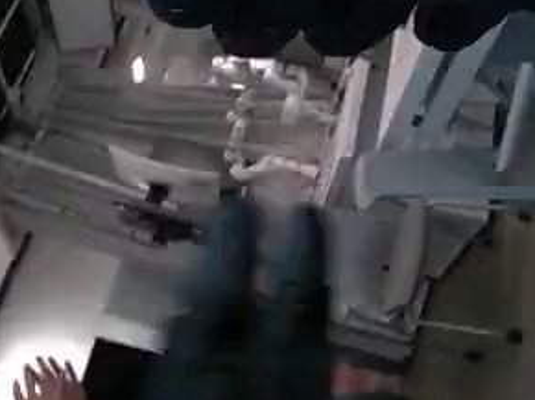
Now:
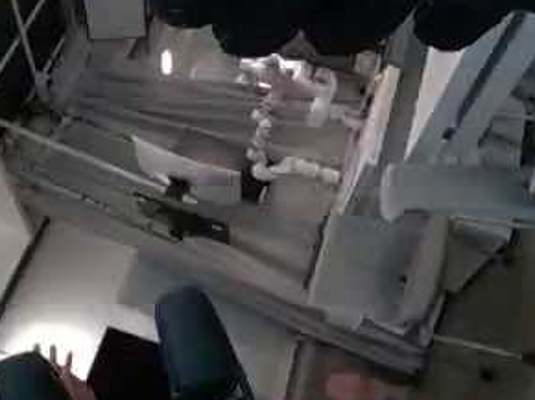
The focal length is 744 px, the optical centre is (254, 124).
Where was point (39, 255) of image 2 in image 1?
[23, 271]
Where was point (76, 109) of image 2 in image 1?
[50, 122]
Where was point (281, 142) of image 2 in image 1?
[257, 142]
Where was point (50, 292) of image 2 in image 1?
[36, 307]
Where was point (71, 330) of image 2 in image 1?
[60, 344]
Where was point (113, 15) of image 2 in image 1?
[82, 27]
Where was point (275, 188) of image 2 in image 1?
[254, 188]
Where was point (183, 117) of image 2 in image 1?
[158, 123]
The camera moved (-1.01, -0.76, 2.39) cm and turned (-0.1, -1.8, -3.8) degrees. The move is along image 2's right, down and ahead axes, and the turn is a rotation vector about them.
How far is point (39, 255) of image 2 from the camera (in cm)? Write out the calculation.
In image 1: (23, 271)
Lens distortion: small
Without the rotation = (23, 271) rotated by (0.1, 1.8, 3.8) degrees = (39, 254)
Parallax in y = 254 − 255 = -1 px, too small to triangulate
Depth by eye ≈ 449.7 cm
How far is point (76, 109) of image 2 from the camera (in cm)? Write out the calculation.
In image 1: (50, 122)
Lens distortion: small
Without the rotation = (50, 122) rotated by (0.1, 1.8, 3.8) degrees = (76, 108)
Parallax in y = 108 − 109 = -1 px, too small to triangulate
Depth by eye ≈ 493.2 cm
